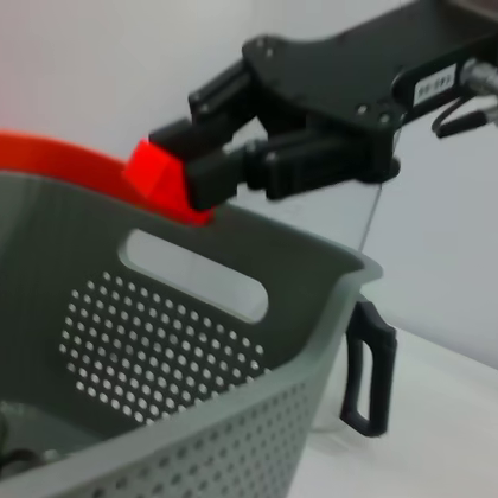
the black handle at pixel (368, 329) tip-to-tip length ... 4 inches
